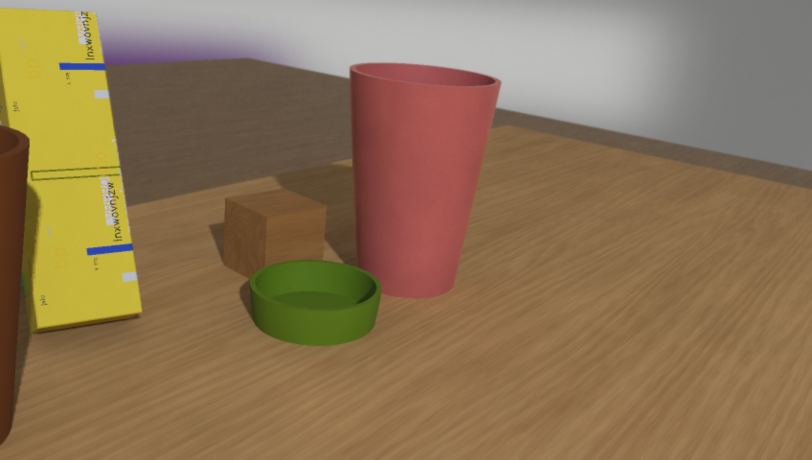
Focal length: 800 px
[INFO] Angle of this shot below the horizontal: 18°
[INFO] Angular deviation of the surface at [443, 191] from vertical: 6°
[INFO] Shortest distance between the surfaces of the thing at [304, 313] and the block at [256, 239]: 1.2 cm
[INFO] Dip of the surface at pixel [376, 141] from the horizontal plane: 84°
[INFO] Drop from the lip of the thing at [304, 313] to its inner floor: 1.5 cm
